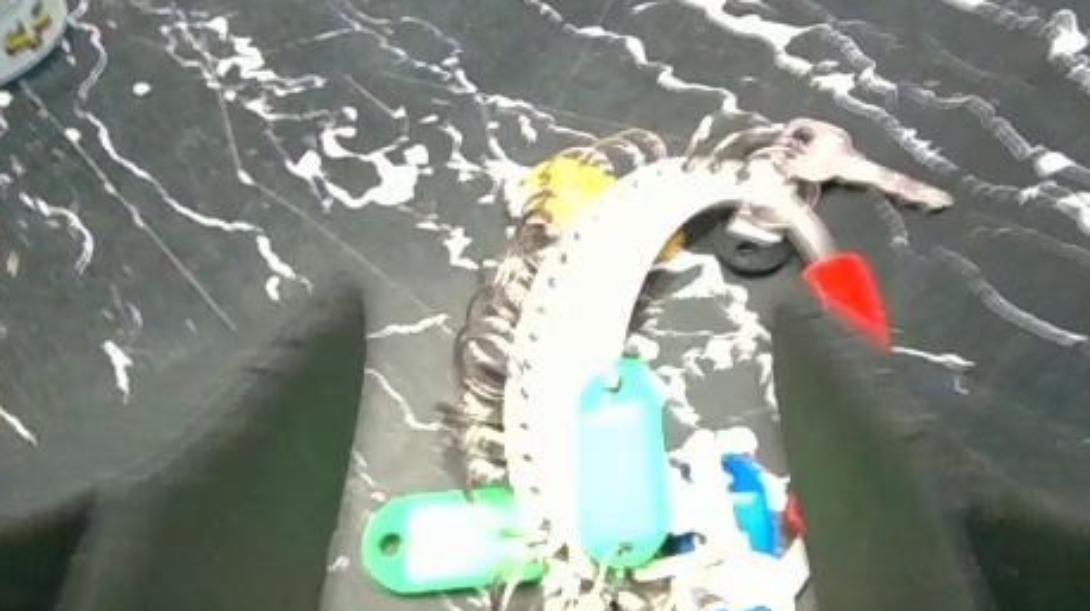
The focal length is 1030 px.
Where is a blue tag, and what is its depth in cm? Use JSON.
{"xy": [624, 457], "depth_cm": 23.8}
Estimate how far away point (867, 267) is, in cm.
28.5
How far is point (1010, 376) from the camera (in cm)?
26.1
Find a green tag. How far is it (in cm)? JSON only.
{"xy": [441, 545], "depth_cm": 23.8}
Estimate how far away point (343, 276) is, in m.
0.29
